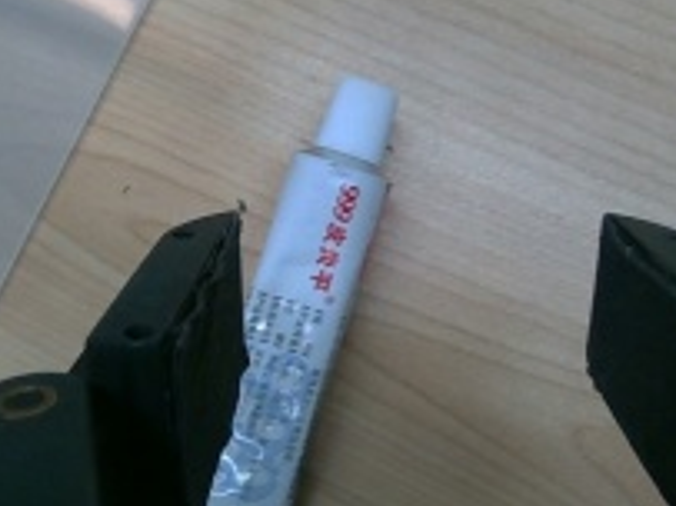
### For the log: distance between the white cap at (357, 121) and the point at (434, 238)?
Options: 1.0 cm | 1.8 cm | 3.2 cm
3.2 cm

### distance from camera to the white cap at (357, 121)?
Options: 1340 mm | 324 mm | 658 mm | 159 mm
159 mm

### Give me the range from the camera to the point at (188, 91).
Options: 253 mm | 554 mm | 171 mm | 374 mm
171 mm

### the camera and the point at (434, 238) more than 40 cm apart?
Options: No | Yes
No

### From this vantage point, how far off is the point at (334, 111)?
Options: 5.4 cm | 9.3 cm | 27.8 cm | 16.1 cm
16.1 cm

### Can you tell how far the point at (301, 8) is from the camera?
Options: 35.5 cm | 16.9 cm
16.9 cm

